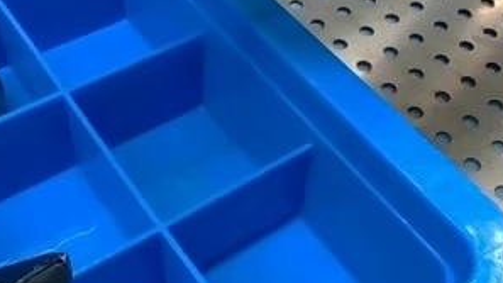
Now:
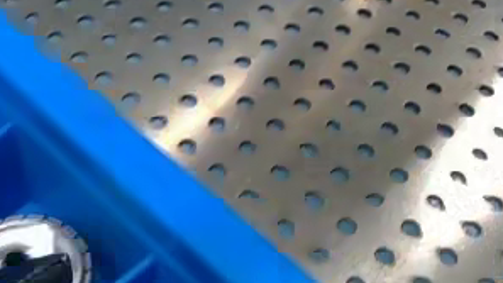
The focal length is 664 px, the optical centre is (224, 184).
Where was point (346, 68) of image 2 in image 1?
[486, 33]
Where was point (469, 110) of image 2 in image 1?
out of view
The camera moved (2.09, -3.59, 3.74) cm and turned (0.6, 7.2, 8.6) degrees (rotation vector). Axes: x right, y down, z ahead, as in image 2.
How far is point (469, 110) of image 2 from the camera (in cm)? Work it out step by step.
Match in image 1: out of view, so can't triangulate
Depth ~ 31.1 cm
